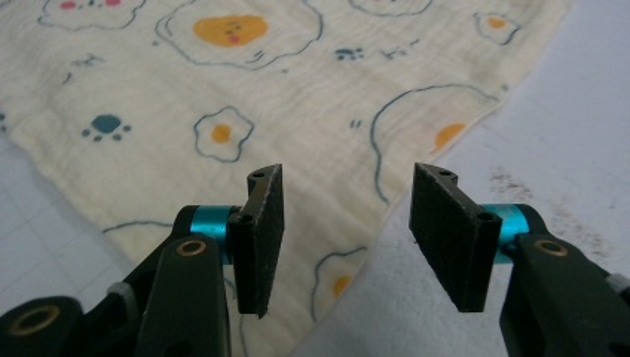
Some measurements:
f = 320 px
Prompt: quick q: the spot at pixel x=17, y=223 farther from cam than the spot at pixel x=144, y=64? Return a boolean.
Response: false

Prompt: How much distance separates the camera from the spot at pixel x=348, y=214?
Response: 0.12 m

Prompt: whats closer to the camera the spot at pixel x=24, y=30 or the spot at pixel x=516, y=155
Response: the spot at pixel x=516, y=155

Prompt: How much distance separates the camera from the spot at pixel x=409, y=49?
Response: 0.17 m

Prompt: depth of the spot at pixel x=346, y=29
Response: 0.18 m

